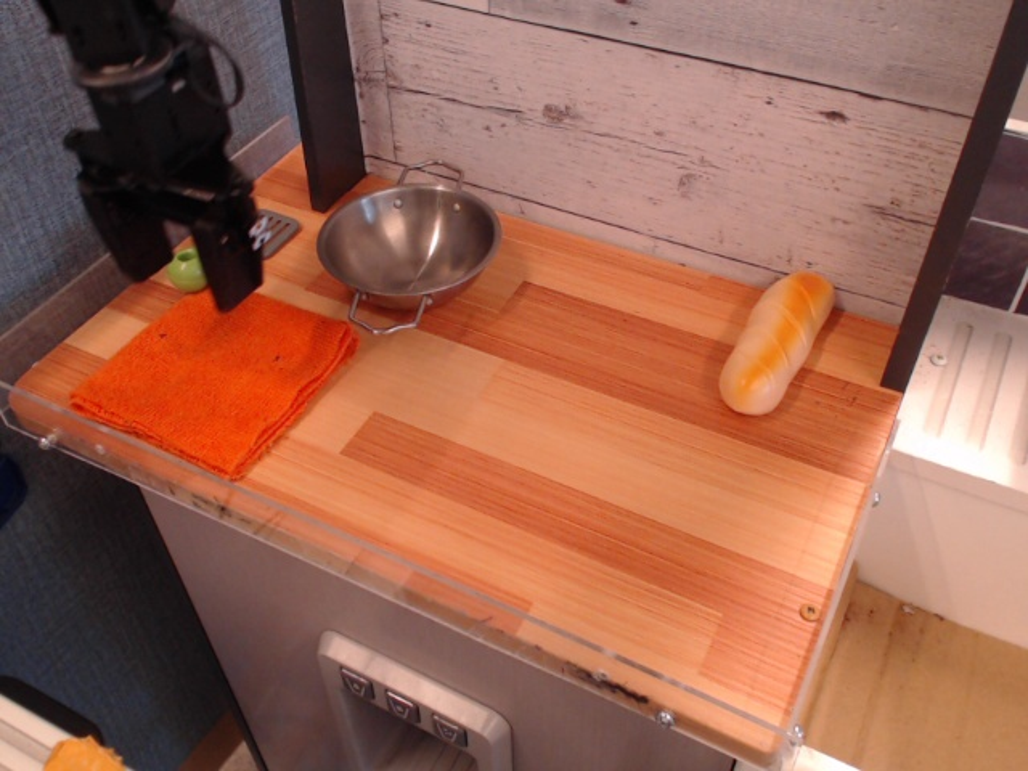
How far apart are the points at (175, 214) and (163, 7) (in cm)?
8.9
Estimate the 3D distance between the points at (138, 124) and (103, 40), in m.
0.033
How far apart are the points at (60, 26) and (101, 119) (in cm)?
3.8
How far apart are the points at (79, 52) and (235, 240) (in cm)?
9.1
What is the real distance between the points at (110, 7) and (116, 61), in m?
0.021
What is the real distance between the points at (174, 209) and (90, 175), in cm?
4.5
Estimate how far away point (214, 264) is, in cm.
42.0
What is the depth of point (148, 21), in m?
0.376
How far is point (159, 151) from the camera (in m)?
0.398
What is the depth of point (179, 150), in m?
0.407
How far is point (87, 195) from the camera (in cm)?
43.1
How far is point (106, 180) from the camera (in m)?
0.434
